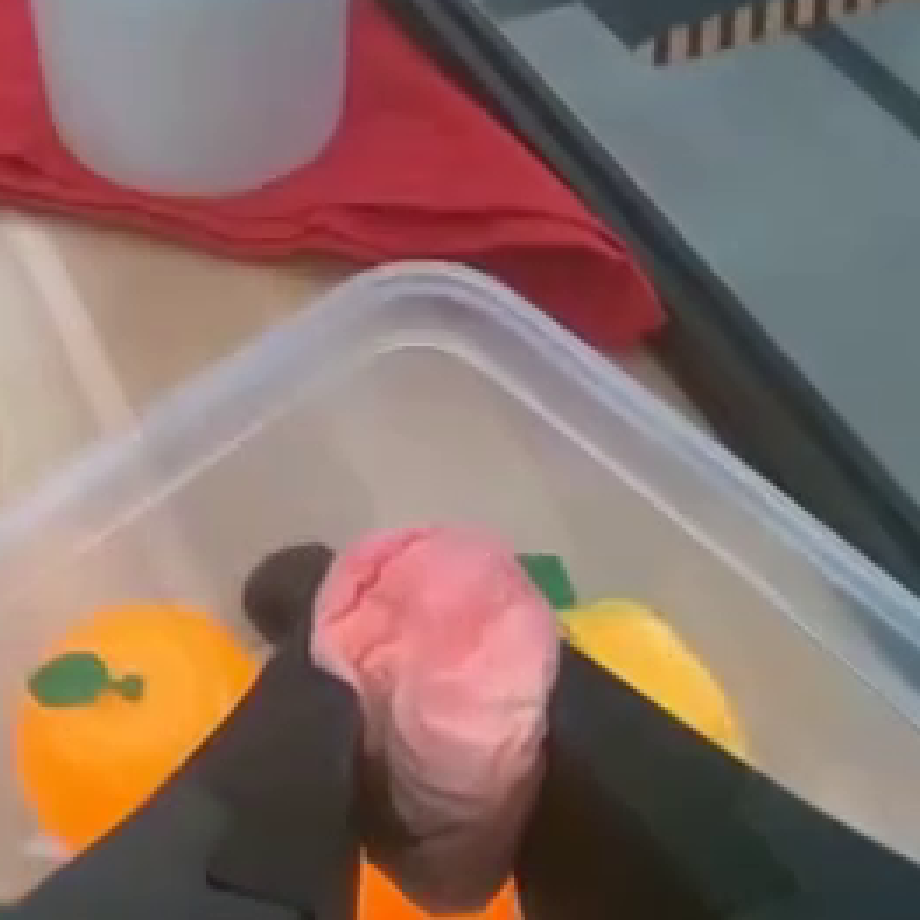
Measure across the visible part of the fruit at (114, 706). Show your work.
True size ≈ 4.8 cm
Edge pixels: (26, 795), (204, 617)
Size in pixels = sqrt((204 - 26)^2 + (795 - 617)^2) = 252 px
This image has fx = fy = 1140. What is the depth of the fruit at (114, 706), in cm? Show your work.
Depth = focal length * true size / size in pixels = 1140 * 4.8 / 252 = 21.7 cm
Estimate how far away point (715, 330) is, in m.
0.322
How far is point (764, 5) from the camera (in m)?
1.836
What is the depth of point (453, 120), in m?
0.369
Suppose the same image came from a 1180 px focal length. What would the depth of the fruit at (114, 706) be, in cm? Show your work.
Depth = focal length * true size / size in pixels = 1180 * 4.8 / 252 = 22.5 cm
